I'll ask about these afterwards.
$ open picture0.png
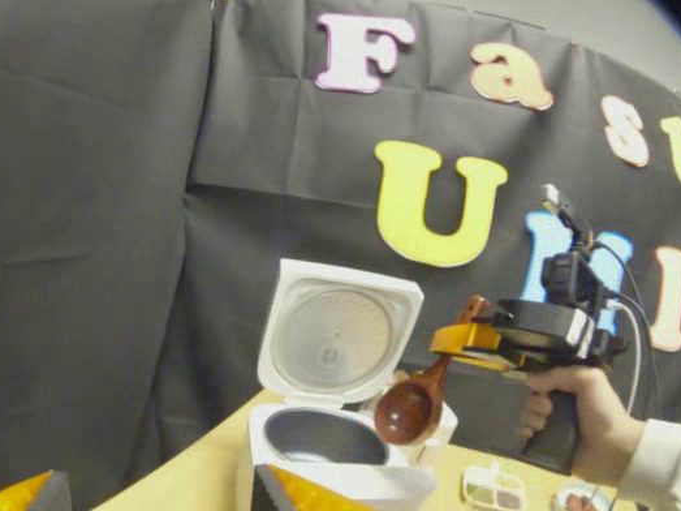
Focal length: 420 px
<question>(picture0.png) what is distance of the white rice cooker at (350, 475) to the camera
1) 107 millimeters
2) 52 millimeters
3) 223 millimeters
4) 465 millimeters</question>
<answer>4)</answer>
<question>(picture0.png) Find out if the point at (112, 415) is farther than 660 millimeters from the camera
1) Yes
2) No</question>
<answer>1)</answer>
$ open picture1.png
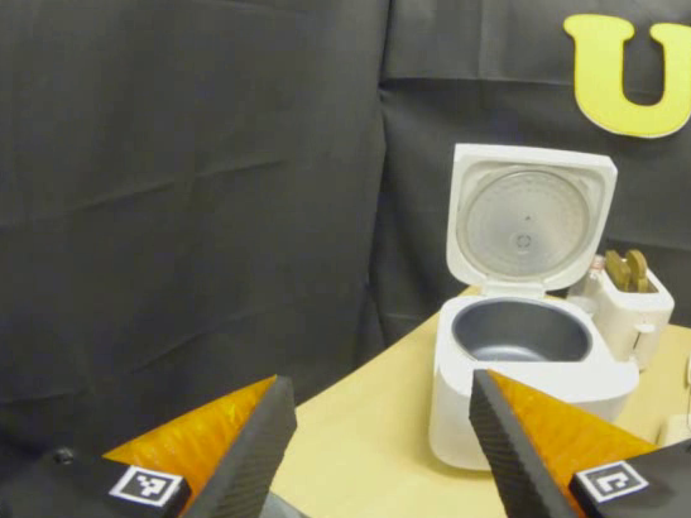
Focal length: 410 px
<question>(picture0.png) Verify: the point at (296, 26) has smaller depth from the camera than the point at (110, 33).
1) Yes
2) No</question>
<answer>2)</answer>
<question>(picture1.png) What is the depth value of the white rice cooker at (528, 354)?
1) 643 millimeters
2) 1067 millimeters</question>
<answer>1)</answer>
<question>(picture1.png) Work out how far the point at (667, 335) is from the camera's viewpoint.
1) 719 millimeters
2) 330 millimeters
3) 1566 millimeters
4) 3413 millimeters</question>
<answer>1)</answer>
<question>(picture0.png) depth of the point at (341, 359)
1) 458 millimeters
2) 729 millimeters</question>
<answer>2)</answer>
